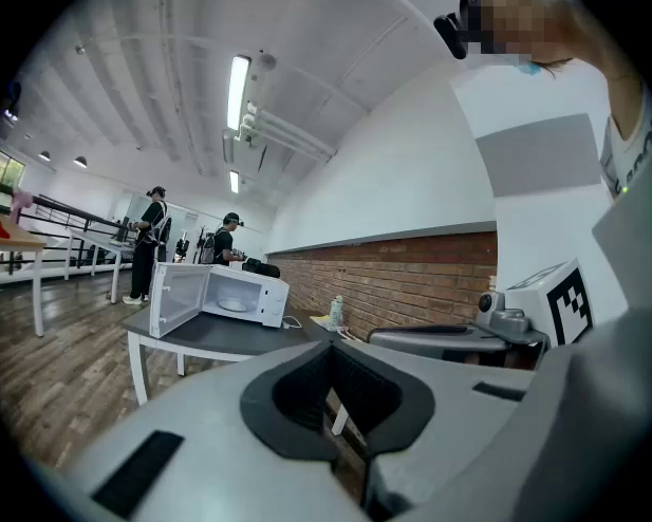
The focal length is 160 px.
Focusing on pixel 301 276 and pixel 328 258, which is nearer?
pixel 328 258

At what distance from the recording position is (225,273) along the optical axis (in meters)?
0.760

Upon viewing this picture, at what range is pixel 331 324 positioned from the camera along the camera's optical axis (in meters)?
1.113

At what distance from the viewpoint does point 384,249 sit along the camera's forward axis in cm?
107.2

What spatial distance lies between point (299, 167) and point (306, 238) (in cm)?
193.8

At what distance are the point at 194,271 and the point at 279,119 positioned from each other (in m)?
2.086

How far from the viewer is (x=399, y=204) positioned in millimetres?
860

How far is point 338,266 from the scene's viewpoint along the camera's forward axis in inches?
58.76

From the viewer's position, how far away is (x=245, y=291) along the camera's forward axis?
1040 mm

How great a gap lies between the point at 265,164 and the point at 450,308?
3.929 meters

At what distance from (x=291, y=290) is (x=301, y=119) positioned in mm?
2579

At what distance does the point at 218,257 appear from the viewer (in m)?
1.911

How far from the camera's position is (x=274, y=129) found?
172.6 cm

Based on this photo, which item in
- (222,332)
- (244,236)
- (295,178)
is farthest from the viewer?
(244,236)

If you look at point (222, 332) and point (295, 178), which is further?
point (295, 178)

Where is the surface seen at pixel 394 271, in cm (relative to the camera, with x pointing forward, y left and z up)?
(95.6, -43.1, -6.3)

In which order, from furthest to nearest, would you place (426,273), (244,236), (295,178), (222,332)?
(244,236)
(295,178)
(426,273)
(222,332)

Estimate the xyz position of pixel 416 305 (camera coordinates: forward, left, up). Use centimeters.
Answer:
(77.3, -48.7, -24.2)

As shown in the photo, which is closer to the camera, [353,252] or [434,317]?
[434,317]

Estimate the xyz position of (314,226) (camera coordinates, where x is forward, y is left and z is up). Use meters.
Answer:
(1.931, 0.143, 0.422)

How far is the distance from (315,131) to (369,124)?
988 millimetres

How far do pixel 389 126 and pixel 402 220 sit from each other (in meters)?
1.001

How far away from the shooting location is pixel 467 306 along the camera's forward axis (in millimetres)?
553
